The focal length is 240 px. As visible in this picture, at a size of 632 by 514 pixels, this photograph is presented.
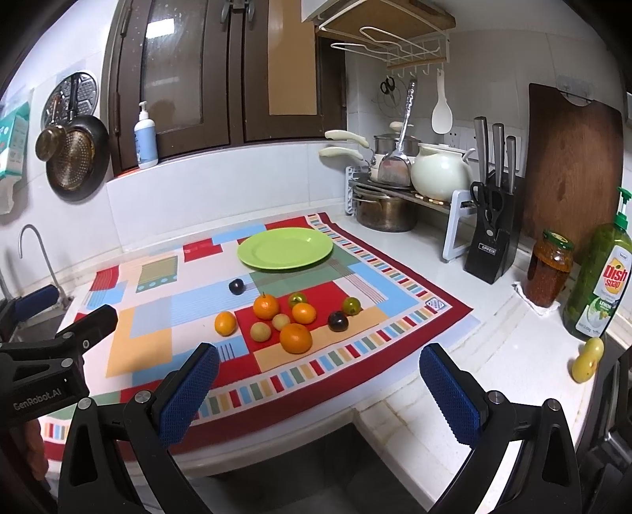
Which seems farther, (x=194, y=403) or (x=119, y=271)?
(x=119, y=271)

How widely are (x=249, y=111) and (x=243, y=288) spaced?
0.525 metres

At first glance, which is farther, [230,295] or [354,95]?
[354,95]

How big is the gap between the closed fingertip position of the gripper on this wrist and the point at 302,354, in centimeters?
19.1

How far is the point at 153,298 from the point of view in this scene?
41.1cm

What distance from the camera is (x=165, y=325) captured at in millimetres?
345

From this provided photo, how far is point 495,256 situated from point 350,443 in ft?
1.431

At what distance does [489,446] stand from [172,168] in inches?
27.65

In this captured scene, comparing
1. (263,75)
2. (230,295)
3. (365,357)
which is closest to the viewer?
(365,357)

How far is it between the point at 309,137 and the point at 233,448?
2.645 feet

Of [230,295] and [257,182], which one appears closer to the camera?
[230,295]

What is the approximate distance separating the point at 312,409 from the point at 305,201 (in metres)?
0.623

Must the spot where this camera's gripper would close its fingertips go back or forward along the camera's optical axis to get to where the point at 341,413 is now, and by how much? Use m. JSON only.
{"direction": "forward", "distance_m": 0.100}

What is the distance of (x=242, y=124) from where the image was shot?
1.944 feet

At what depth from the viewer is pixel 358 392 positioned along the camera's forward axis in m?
0.251

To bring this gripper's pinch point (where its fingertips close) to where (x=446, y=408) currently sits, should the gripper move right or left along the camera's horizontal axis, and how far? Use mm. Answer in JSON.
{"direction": "right", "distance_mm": 49}

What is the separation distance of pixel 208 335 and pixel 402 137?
63.1 cm

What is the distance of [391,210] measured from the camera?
0.637 m

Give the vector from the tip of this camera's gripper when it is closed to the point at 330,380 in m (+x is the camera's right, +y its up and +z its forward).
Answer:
(0.011, -0.092, 0.139)

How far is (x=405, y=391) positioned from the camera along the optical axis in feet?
0.809

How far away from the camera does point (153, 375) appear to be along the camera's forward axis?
0.835ft

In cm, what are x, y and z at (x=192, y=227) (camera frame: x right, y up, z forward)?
(-35.3, 12.4, 60.0)

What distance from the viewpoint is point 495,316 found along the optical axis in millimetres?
344

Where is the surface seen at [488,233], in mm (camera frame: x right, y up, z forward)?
(342, 79, 405)

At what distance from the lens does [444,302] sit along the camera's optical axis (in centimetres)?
38.8

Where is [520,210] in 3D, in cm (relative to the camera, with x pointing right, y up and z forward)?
(42.5, 13.0, 37.5)

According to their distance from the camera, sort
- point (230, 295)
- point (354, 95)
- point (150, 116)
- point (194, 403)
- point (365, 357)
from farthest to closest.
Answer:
point (354, 95) → point (150, 116) → point (230, 295) → point (365, 357) → point (194, 403)
